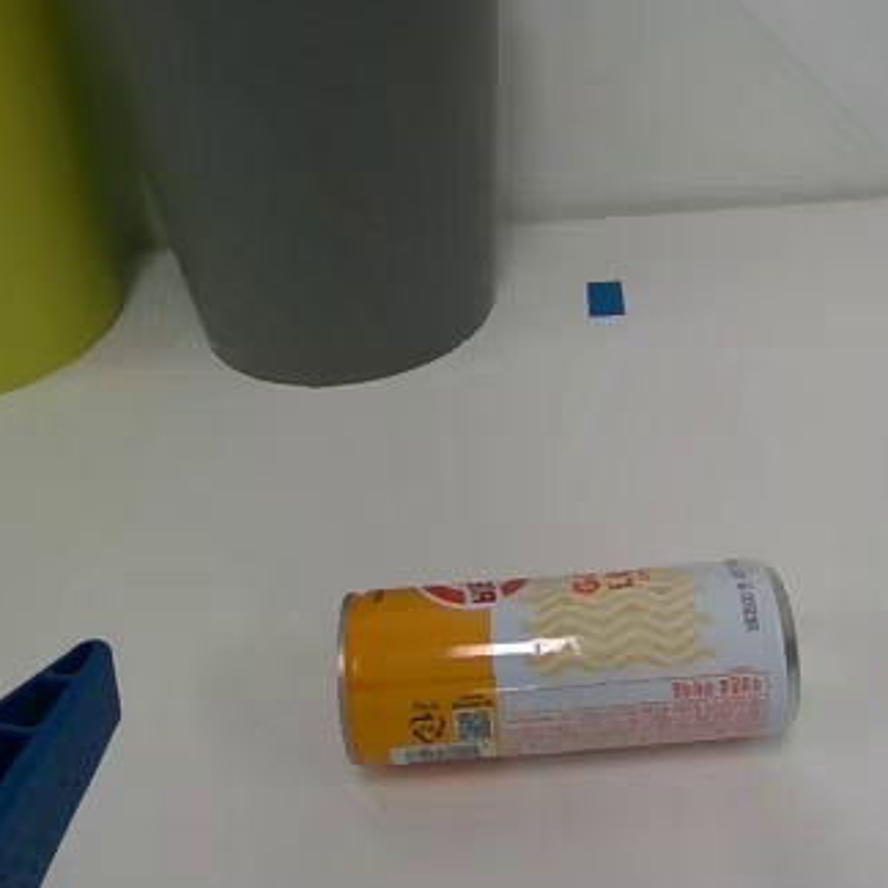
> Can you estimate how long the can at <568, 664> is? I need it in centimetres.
13.1 centimetres
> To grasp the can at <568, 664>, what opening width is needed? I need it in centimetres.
5.2 centimetres
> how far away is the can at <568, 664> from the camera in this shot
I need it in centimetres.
31.0 centimetres
